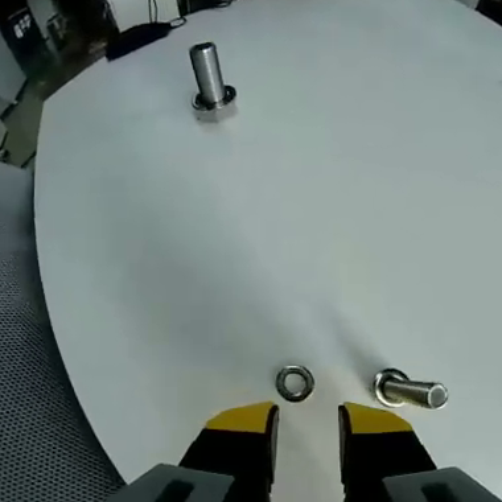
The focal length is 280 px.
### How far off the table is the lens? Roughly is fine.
The camera is at 6 in.

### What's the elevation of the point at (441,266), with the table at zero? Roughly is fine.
Its height is 0 in.

